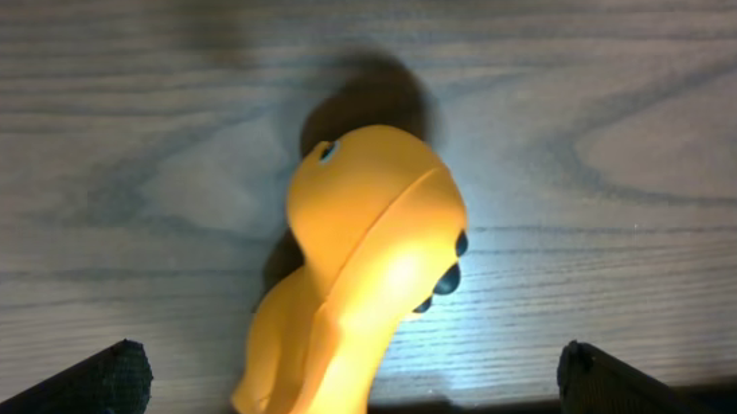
* **true distance the spot at pixel (159, 206) to the spot at pixel (713, 14):** 24.6 cm
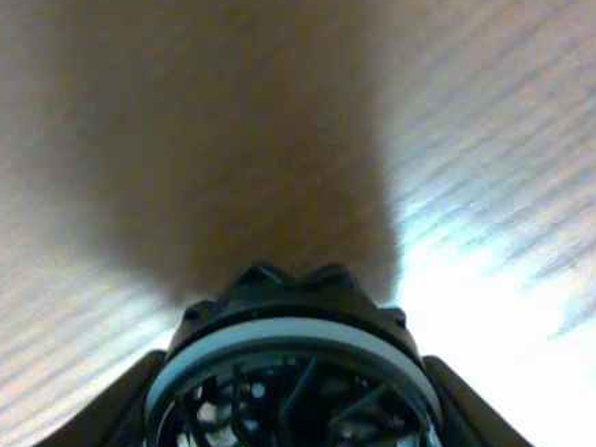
* **true distance the spot at pixel (153, 249) to the spot at pixel (40, 36):** 4.7 cm
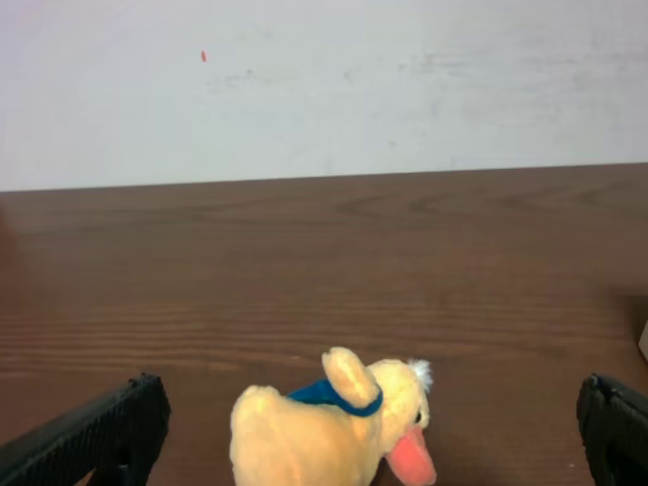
* **true distance the spot at pixel (482, 232) to the spot at pixel (336, 137):** 23.5 cm
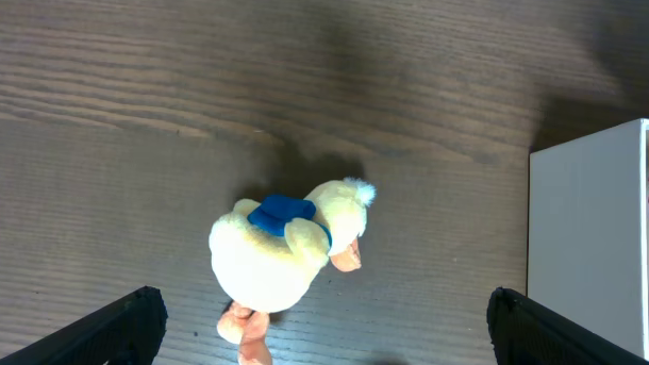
* **true distance the spot at pixel (89, 71) to the spot at pixel (250, 336):** 25.1 cm
